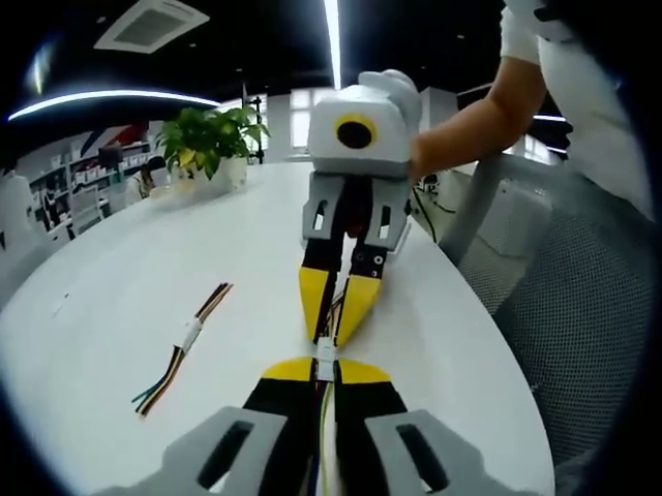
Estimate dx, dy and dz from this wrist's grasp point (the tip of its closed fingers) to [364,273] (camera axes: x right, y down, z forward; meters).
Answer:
(0.026, -0.039, 0.016)

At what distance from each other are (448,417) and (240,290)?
0.684ft

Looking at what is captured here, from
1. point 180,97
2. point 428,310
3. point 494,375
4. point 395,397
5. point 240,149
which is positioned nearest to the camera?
point 395,397

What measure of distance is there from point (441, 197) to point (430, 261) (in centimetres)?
354.2

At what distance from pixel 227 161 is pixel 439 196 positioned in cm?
357.3

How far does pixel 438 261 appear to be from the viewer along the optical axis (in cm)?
25.7

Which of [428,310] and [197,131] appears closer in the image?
[428,310]

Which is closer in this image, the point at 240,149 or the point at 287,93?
the point at 240,149

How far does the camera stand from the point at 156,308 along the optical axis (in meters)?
0.171

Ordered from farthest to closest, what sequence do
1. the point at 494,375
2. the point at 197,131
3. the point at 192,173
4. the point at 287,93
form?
the point at 287,93
the point at 192,173
the point at 197,131
the point at 494,375

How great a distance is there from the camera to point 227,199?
565 millimetres

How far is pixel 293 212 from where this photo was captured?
1.418ft

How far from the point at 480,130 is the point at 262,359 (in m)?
0.350

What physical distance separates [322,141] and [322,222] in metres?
0.060

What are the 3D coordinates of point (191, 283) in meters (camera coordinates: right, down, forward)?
(-0.156, 0.032, 0.213)

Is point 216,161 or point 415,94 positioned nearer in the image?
point 415,94

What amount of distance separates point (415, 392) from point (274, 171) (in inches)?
49.43

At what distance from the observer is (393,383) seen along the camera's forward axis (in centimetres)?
11.9

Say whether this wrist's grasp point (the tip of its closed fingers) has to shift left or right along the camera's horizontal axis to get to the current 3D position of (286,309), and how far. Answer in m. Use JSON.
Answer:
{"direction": "left", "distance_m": 0.035}

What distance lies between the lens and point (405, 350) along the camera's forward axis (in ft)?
0.468

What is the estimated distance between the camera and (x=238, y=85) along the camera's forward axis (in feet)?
11.113

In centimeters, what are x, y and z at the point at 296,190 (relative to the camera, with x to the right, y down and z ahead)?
(-9.7, -19.3, 62.6)

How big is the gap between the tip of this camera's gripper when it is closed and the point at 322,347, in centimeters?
0.6

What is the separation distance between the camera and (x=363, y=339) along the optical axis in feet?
0.509

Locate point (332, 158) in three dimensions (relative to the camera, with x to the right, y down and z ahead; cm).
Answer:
(0.3, -7.1, 15.0)

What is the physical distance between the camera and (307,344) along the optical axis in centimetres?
15.1

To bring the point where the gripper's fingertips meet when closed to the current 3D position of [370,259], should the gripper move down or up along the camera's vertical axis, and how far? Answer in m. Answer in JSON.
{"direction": "up", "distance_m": 0.048}
